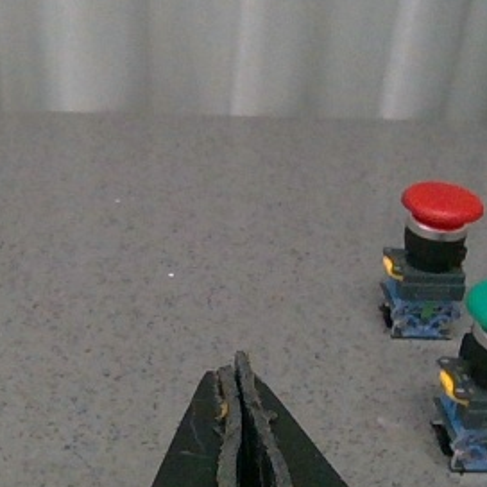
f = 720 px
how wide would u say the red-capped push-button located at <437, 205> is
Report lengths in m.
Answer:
0.036 m
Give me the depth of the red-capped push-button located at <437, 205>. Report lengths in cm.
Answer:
34.2 cm
